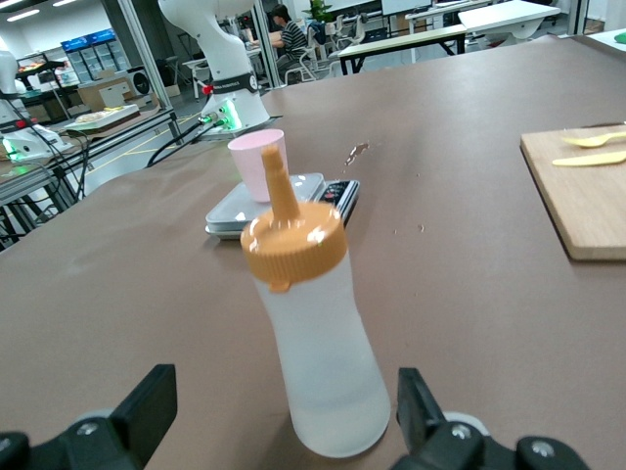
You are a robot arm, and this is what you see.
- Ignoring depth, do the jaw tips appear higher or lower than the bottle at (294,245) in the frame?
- The jaw tips are lower in the frame.
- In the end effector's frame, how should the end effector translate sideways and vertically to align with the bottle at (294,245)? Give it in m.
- The alignment correction needed for the bottle at (294,245) in the gripper's own frame is 0.001 meters to the right and 0.054 meters up.
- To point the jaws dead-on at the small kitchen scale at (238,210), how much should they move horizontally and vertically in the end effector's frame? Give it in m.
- The in-plane displacement from the gripper axis to the small kitchen scale at (238,210) amounts to 0.095 meters to the left and 0.054 meters up.
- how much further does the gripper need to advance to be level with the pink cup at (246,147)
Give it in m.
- Moving straight along its axis, the tool tip reaches the level of the pink cup at (246,147) after 0.374 meters.
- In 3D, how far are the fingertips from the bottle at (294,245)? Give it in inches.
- The separation between the fingertips and the bottle at (294,245) measures 2.2 inches.
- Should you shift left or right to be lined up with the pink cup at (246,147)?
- From the hand's current position, the pink cup at (246,147) is to the left.
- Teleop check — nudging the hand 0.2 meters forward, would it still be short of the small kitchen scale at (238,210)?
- Yep
